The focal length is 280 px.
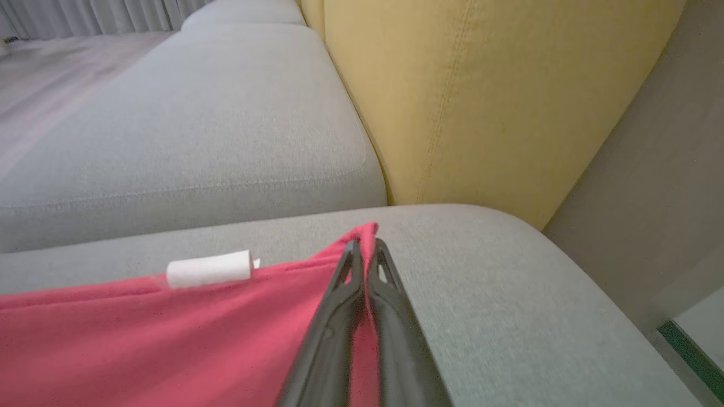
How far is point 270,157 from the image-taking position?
391 millimetres

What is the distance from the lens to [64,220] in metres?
0.337

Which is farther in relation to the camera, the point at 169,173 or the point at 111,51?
the point at 111,51

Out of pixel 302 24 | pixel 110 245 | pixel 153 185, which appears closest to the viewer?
pixel 110 245

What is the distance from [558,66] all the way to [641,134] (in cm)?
19.5

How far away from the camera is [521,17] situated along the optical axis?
25.9cm

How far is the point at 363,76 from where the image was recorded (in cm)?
55.6

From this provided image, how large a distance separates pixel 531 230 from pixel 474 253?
10.4 cm

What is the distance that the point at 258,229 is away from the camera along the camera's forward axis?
0.914ft

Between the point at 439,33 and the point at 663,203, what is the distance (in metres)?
0.377

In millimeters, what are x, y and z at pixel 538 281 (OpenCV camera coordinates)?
(154, 48, 243)

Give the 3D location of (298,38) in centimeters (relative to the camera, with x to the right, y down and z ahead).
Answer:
(-20.8, -61.3, 89.6)

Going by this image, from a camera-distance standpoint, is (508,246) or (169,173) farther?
(169,173)

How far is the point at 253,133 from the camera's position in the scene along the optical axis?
41.6 cm

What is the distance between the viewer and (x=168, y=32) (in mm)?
2495

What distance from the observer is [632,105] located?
0.364 m

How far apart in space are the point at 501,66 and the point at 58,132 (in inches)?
24.70

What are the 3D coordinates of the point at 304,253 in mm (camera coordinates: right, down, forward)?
(-51, 23, 244)

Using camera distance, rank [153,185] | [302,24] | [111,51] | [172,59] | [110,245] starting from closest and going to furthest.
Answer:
[110,245]
[153,185]
[172,59]
[302,24]
[111,51]

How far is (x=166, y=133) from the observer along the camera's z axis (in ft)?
1.316

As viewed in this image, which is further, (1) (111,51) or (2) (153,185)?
(1) (111,51)

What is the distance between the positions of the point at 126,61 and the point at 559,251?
2.641 m

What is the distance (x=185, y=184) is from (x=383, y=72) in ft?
1.104
